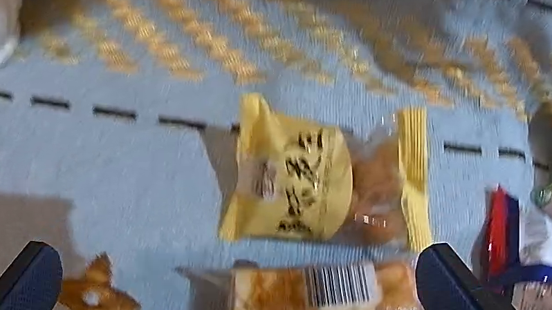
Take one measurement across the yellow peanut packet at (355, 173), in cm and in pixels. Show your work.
Physical size: about 8.7 cm
Opposite edges: (237, 167), (426, 177)
Size in pixels = sqrt((426 - 237)^2 + (177 - 167)^2) = 189 px
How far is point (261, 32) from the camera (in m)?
0.250
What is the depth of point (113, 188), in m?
0.203
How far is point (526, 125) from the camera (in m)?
0.242
